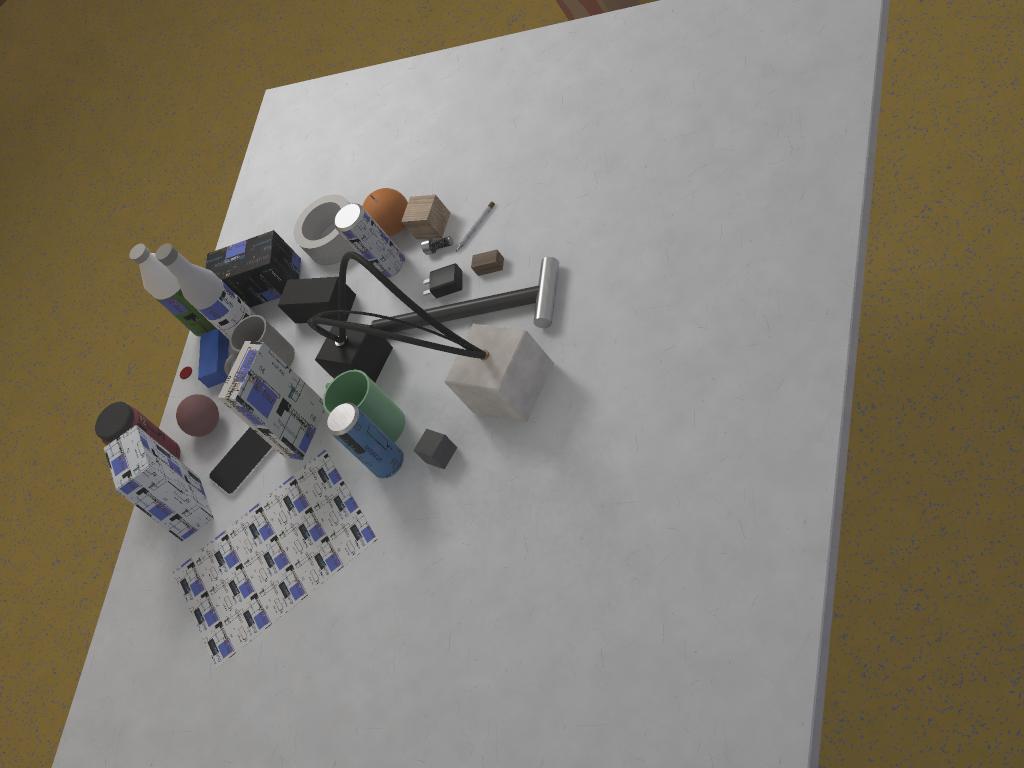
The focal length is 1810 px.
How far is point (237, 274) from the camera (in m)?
2.89
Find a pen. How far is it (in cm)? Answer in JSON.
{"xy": [476, 225], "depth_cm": 280.4}
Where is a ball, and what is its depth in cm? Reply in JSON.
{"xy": [197, 415], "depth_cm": 280.0}
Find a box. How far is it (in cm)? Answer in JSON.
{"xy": [256, 267], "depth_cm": 288.0}
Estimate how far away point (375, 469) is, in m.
2.59
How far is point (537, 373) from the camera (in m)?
2.55
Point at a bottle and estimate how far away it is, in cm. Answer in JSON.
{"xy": [205, 291], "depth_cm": 281.1}
